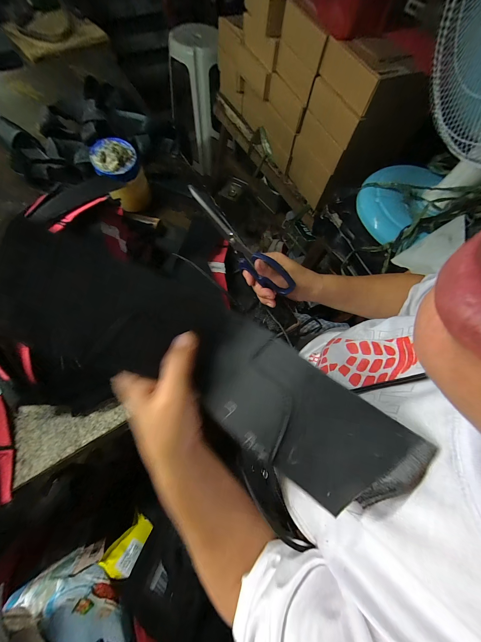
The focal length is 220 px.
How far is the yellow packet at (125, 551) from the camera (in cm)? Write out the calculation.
Edge pixels: (146, 518), (108, 577)
Real size ≈ 12.1 cm
Size in pixels = √((146 - 108)² + (577 - 518)²) = 70 px
Distance = focal length · real size / size in pixels = 220 · 12.1 / 70 = 38.0 cm
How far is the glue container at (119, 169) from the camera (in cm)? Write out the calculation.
Edge pixels: (102, 138), (141, 211)
Real size ≈ 15.5 cm
Size in pixels = √((141 - 102)² + (211 - 138)²) = 83 px
Distance = focal length · real size / size in pixels = 220 · 15.5 / 83 = 41.1 cm
